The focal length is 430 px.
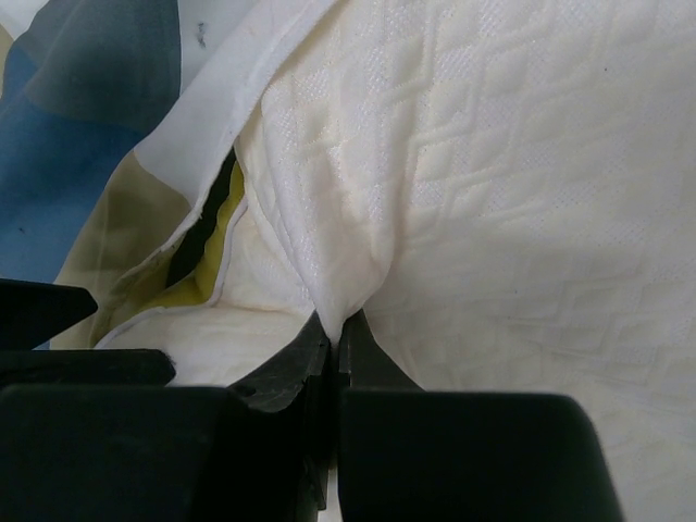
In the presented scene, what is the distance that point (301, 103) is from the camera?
122 millimetres

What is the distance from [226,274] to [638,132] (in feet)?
0.48

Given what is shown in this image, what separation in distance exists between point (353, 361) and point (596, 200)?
0.09 metres

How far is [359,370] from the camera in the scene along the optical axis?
0.284 feet

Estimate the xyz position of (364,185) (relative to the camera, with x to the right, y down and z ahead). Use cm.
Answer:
(0.2, -2.1, 12.5)

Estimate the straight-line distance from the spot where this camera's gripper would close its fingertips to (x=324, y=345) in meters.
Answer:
0.05

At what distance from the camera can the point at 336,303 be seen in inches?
4.67

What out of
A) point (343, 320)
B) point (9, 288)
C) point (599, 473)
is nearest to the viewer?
point (599, 473)

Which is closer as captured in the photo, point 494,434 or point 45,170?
point 494,434

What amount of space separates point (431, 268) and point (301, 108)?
0.06 m

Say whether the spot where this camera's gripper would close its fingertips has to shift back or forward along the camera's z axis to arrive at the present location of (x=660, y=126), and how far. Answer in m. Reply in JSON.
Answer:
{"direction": "back", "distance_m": 0.031}

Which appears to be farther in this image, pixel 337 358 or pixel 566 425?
pixel 337 358

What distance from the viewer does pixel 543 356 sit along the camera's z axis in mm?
155

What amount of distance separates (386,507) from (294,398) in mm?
42

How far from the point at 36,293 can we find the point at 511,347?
20.0 centimetres

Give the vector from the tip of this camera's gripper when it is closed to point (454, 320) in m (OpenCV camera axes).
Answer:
(0.041, 0.004, 0.006)

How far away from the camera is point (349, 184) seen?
4.96 inches

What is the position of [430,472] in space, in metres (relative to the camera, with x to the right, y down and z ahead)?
(0.005, 0.015, 0.030)

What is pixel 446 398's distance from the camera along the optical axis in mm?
33

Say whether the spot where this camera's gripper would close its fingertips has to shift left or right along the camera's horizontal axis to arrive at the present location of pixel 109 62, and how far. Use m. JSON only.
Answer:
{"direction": "left", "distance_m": 0.114}

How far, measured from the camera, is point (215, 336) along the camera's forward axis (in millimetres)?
161

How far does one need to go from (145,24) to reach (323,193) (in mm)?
146

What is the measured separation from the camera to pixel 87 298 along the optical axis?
0.20 meters

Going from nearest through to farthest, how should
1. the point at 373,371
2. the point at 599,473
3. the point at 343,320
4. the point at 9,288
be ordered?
the point at 599,473 < the point at 373,371 < the point at 343,320 < the point at 9,288

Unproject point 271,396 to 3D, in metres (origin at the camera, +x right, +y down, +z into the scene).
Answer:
(-0.014, 0.023, 0.071)

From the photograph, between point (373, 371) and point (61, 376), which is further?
point (61, 376)

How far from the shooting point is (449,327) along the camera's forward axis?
156 millimetres
